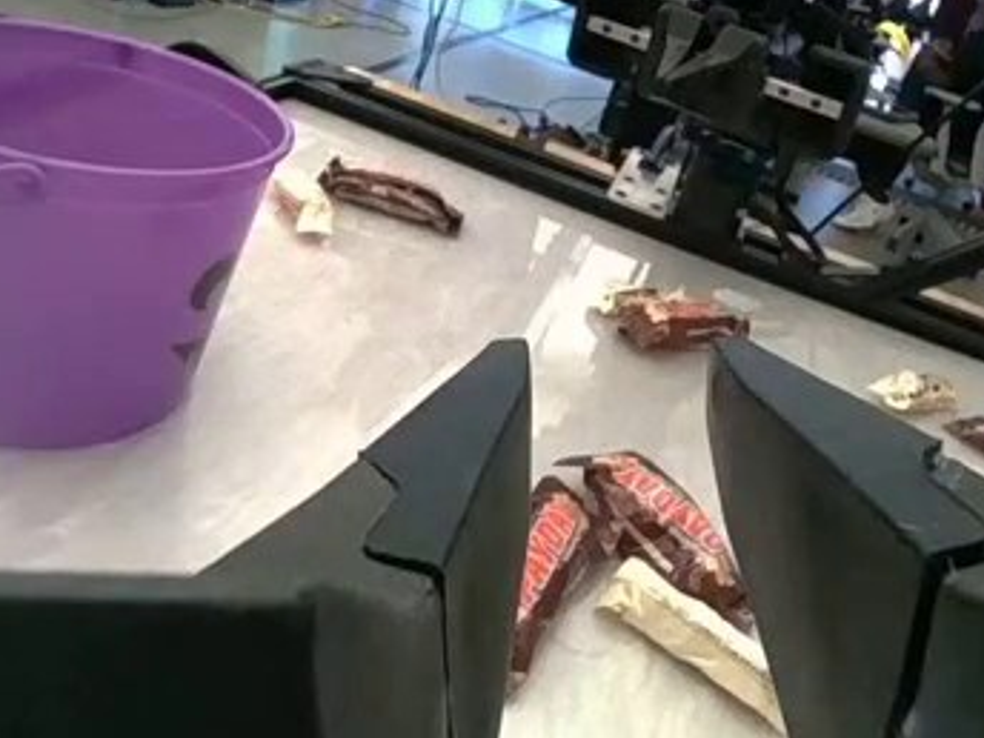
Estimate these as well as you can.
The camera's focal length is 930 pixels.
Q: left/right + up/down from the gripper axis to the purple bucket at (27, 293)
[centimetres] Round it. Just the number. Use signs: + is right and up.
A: -17, -6
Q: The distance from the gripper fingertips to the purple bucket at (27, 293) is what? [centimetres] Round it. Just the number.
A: 24
